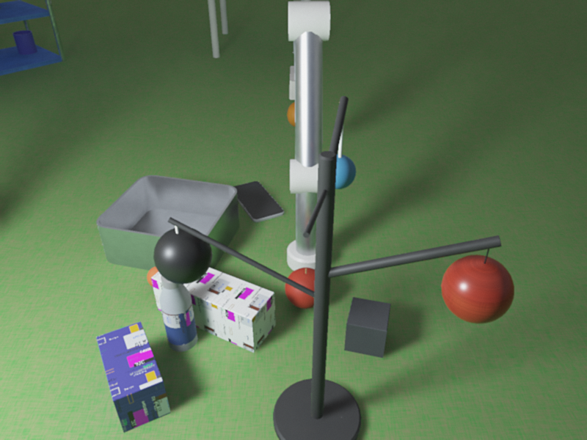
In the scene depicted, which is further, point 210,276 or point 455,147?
point 455,147

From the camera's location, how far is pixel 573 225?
3.539ft

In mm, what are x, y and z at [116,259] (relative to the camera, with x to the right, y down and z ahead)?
(-345, 76, 965)

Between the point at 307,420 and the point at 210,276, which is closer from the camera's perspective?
the point at 307,420

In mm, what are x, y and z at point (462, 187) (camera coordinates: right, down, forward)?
(413, -80, 1212)

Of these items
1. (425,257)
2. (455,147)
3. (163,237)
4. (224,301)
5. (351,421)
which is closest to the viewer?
(425,257)

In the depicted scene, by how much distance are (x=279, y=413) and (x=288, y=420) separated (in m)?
0.02

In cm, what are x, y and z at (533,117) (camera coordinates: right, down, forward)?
(75.6, -32.2, 156.0)

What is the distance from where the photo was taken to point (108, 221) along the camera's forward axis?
3.215ft

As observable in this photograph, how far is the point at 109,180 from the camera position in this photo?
1.24 meters

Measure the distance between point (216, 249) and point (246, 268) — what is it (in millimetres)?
70

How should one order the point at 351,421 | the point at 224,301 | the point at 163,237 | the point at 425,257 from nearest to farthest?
the point at 425,257
the point at 163,237
the point at 351,421
the point at 224,301

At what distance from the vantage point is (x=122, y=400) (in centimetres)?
64.5

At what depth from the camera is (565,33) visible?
2.39 metres

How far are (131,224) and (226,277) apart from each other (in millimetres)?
346

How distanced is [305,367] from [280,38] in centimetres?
190.1

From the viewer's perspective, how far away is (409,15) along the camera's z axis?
2.70 metres

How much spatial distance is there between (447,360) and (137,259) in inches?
23.02

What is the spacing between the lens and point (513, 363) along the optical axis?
774 mm

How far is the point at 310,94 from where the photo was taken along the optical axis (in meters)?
0.81

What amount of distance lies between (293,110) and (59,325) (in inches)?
26.58

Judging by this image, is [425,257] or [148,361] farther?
[148,361]

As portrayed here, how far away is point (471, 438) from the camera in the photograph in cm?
67.1
